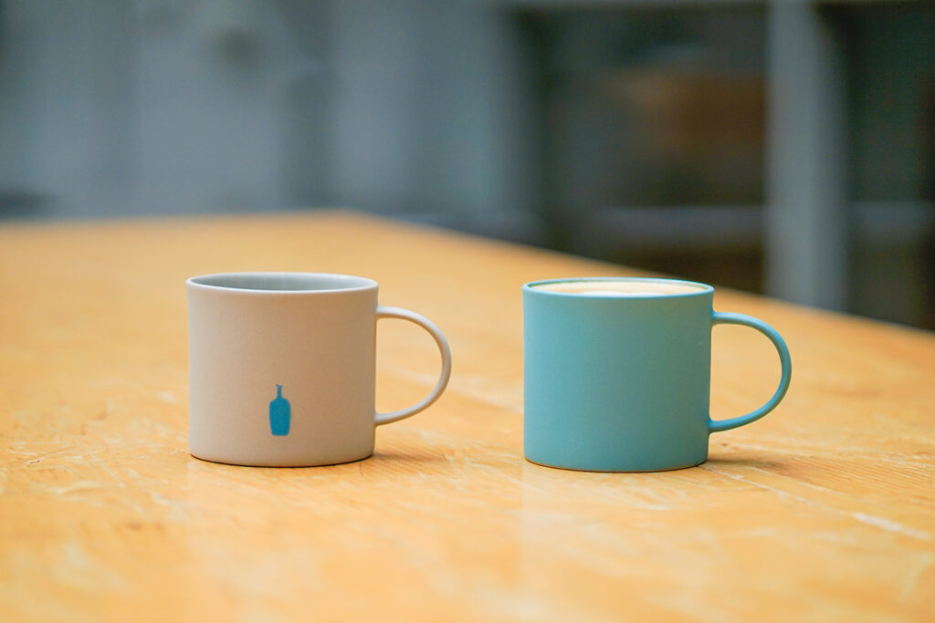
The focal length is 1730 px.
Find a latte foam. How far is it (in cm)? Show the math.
Pixel: (622, 286)
Opposite edges: (532, 286), (704, 288)
Span in the image = √((704 − 532)² + (288 − 286)²) = 172 px
Actual span ≈ 7.6 cm
Depth = focal length × actual span ÷ span in the image = 1730 × 7.6 ÷ 172 = 76.4 cm
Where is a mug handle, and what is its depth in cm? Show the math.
Pixel: (782, 358)
Opposite edges: (751, 421), (758, 318)
Span in the image = √((758 − 751)² + (421 − 318)²) = 103 px
Actual span ≈ 4.4 cm
Depth = focal length × actual span ÷ span in the image = 1730 × 4.4 ÷ 103 = 73.9 cm
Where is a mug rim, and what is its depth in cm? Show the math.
Pixel: (278, 275)
Opposite edges: (185, 280), (376, 284)
Span in the image = √((376 − 185)² + (284 − 280)²) = 191 px
Actual span ≈ 8.4 cm
Depth = focal length × actual span ÷ span in the image = 1730 × 8.4 ÷ 191 = 76.1 cm
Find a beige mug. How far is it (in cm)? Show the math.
Pixel: (288, 368)
Opposite edges: (190, 370), (450, 362)
Span in the image = √((450 − 190)² + (370 − 362)²) = 260 px
Actual span ≈ 10.9 cm
Depth = focal length × actual span ÷ span in the image = 1730 × 10.9 ÷ 260 = 72.5 cm
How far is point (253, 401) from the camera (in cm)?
72.0
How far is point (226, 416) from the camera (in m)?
0.724
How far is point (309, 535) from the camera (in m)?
0.634
